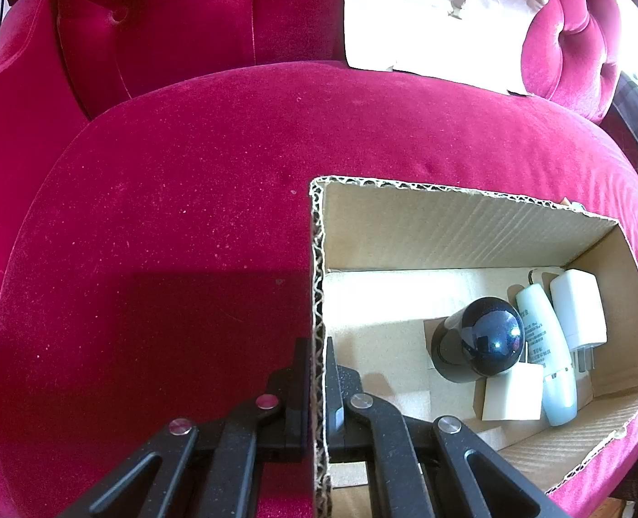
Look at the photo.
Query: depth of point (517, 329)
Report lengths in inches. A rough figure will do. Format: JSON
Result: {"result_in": 4}
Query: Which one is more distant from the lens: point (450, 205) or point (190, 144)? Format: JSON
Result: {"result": "point (190, 144)"}
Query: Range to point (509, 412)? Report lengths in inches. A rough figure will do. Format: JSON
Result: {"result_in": 4}
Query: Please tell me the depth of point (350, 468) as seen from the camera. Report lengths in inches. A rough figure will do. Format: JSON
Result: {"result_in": 4}
